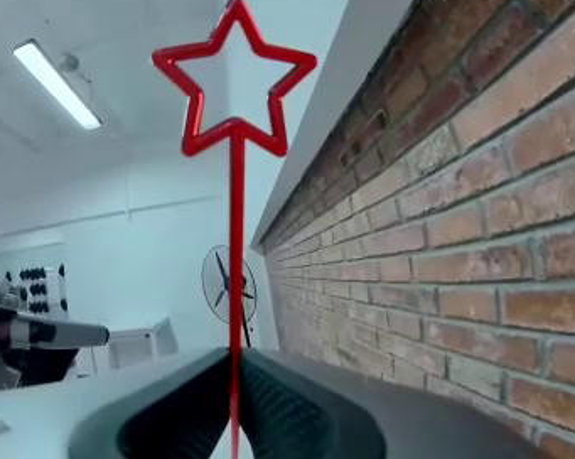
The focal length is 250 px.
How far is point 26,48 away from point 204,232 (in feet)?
8.358

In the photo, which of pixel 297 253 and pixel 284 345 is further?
pixel 284 345

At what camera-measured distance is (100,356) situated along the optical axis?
7.885 ft

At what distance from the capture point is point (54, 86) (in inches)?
55.47

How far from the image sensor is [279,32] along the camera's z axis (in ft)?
1.668

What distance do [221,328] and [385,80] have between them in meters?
2.931

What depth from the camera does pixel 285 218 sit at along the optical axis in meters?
1.481

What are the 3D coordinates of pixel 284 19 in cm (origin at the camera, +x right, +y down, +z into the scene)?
(1.0, -44.7, 45.7)

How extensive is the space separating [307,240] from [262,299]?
1.936m

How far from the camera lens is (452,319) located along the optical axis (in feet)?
1.255

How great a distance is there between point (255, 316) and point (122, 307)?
1.658 metres

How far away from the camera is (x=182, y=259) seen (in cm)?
288.3

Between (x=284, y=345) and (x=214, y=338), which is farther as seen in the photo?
(x=214, y=338)

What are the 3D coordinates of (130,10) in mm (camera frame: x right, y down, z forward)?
(-1128, -1720, 1357)

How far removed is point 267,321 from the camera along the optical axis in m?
2.850

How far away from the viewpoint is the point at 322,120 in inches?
21.71
